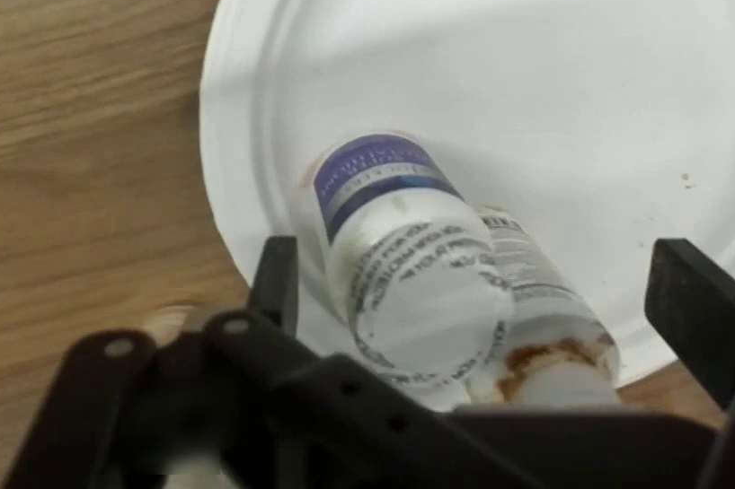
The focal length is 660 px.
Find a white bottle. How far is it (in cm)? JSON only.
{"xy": [418, 285], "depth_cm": 14.2}
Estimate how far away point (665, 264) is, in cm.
15.3
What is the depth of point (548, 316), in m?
0.167
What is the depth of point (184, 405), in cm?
11.0
